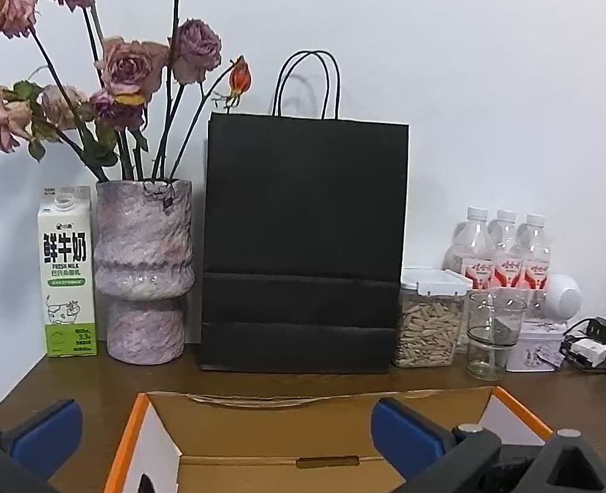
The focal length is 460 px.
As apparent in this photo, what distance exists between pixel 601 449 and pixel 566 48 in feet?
2.228

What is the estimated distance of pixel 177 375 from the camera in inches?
21.48

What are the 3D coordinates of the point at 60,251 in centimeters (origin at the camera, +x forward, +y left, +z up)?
(53.6, 31.5, -0.1)

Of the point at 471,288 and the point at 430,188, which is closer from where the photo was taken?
the point at 471,288

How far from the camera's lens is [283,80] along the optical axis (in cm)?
63.7

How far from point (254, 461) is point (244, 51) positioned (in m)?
0.547

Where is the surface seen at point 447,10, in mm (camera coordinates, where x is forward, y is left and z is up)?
(660, -251, 390)

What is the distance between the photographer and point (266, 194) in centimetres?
55.9

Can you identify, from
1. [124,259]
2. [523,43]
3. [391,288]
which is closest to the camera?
[124,259]

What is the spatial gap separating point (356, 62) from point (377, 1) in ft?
0.379

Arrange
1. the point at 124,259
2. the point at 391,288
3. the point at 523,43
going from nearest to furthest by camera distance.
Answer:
the point at 124,259, the point at 391,288, the point at 523,43

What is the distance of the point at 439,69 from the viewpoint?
674 mm

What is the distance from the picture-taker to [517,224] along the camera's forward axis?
2.383 ft

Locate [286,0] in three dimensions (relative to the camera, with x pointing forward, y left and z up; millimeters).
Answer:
(626, 12, 377)

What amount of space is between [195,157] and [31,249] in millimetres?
300

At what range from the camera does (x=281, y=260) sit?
569 mm

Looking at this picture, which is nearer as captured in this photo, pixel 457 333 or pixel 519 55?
pixel 457 333

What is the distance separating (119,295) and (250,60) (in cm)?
38.4

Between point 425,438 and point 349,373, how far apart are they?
0.500 metres

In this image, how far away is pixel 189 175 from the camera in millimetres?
642

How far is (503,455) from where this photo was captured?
3.53 inches

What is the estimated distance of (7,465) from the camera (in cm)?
6.5

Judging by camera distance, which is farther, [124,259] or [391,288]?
[391,288]
